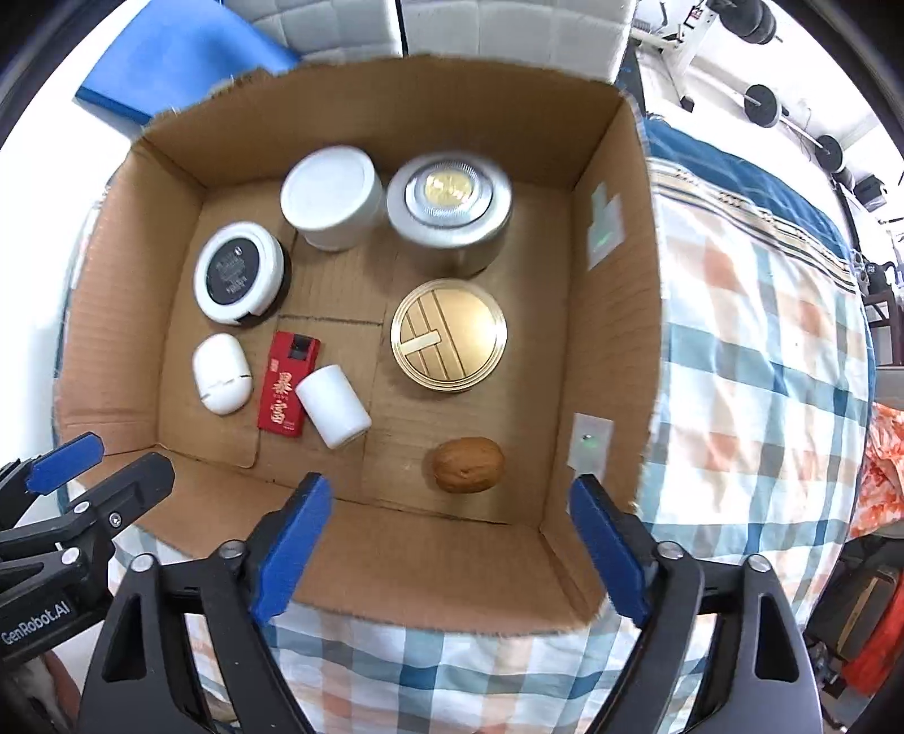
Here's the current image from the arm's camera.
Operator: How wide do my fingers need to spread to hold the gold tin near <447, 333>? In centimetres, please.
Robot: About 6.4 centimetres
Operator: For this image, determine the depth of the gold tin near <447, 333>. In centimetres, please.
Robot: About 18.6 centimetres
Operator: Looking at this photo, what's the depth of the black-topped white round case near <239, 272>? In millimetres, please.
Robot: About 196 millimetres
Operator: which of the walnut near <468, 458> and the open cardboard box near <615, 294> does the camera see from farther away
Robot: The walnut
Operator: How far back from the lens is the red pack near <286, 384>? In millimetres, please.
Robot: About 214 millimetres
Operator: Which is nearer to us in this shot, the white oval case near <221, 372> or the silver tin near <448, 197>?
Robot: The silver tin
